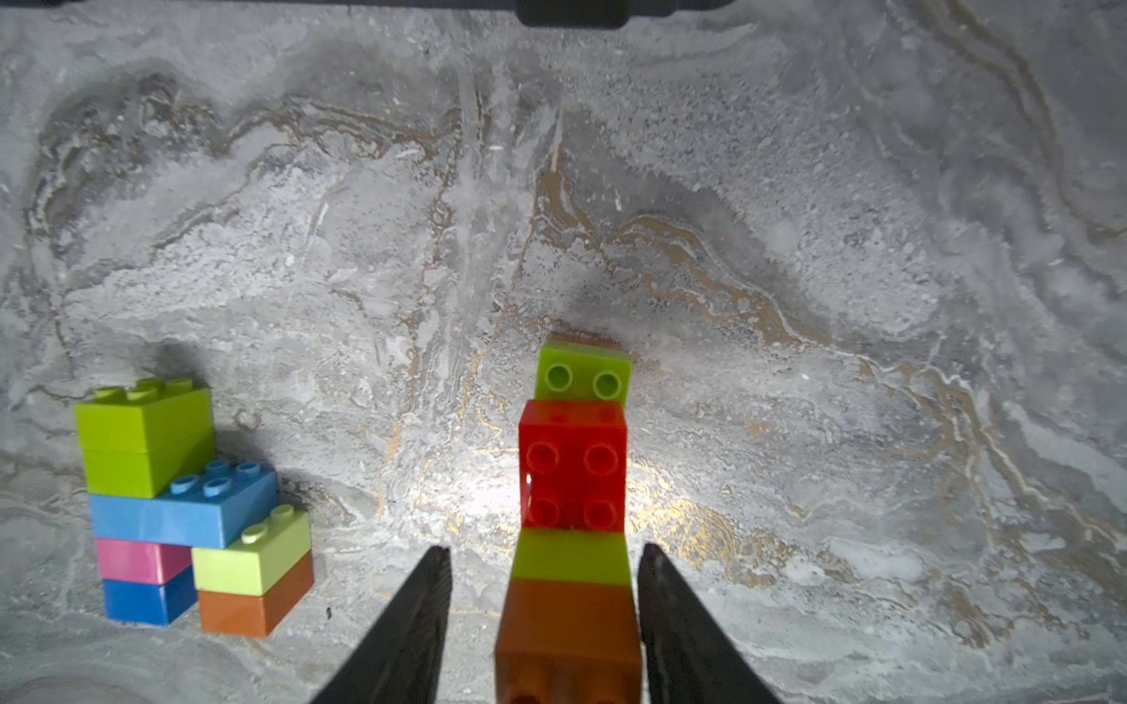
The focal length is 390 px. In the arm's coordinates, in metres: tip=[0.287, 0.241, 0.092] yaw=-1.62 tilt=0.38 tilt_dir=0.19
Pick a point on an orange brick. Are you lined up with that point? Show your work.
Orange brick: pixel (569, 649)
Spot straight below the gripper: (549, 569)
Error right in the image ≈ 0.006 m
Error up in the image ≈ -0.005 m
Image right, in the arm's axes = (cos(yaw), sin(yaw)) = (cos(-1.62), sin(-1.62)) = (-0.049, -0.999)
Image up, in the arm's axes = (-sin(yaw), cos(yaw)) = (0.999, -0.049)
Move = error right × image right + error up × image up = 0.006 × (-0.049, -0.999) + (-0.005) × (0.999, -0.049) = (-0.005, -0.006) m
Target = tip + move = (0.287, 0.241) + (-0.005, -0.006) = (0.282, 0.235) m
Length of the move = √((-0.005)² + (-0.006)²) = 0.008 m
Lined up (within 0.02 m)? 0.008 < 0.02, so yes
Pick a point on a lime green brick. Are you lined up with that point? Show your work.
Lime green brick: pixel (244, 568)
Spot straight below the gripper: (549, 569)
Error right in the image ≈ -0.134 m
Error up in the image ≈ -0.046 m
Image right, in the arm's axes = (cos(yaw), sin(yaw)) = (cos(-1.62), sin(-1.62)) = (-0.049, -0.999)
Image up, in the arm's axes = (-sin(yaw), cos(yaw)) = (0.999, -0.049)
Move = error right × image right + error up × image up = -0.134 × (-0.049, -0.999) + (-0.046) × (0.999, -0.049) = (-0.039, 0.136) m
Target = tip + move = (0.287, 0.241) + (-0.039, 0.136) = (0.248, 0.377) m
Length of the move = √((-0.039)² + 0.136²) = 0.141 m
Lined up (within 0.02 m)? 0.141 ≥ 0.02, so no
